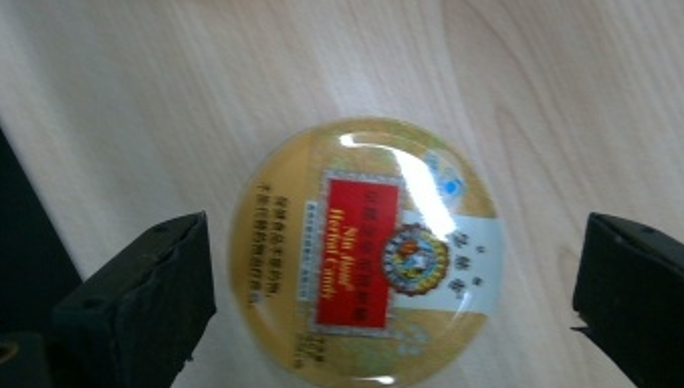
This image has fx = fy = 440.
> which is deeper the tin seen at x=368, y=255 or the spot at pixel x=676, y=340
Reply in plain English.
Between the tin seen at x=368, y=255 and the spot at pixel x=676, y=340, the object deeper in the scene is the tin seen at x=368, y=255.
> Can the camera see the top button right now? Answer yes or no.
No.
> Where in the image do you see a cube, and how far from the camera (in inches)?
I can't spot any cube.
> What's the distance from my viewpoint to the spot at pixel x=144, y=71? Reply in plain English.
The camera is separated from the spot at pixel x=144, y=71 by 5 in.
